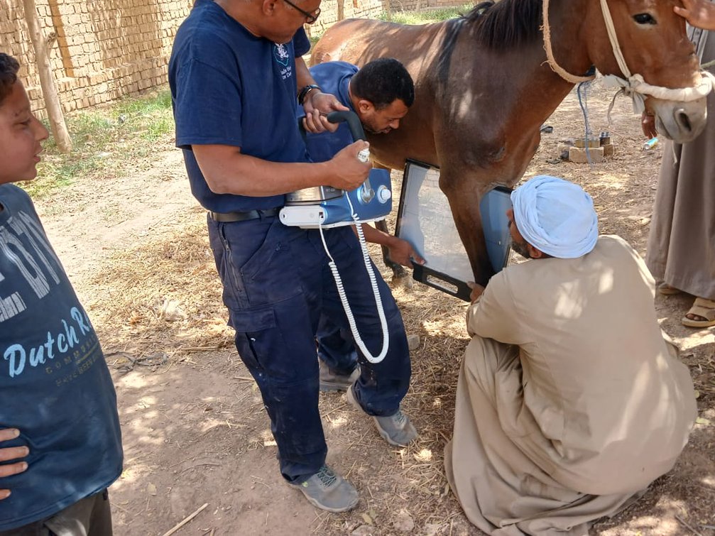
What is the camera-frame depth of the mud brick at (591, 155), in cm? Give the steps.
Edges: (568, 154), (603, 155)
True size across the view ≈ 37.4 cm
Size in pixels = √((603 - 568)² + (155 - 154)²) = 35 px
Focal length ≈ 600 px
Distance from the camera = focal length · true size / size in pixels = 600 · 37.4 / 35 = 641.1 cm
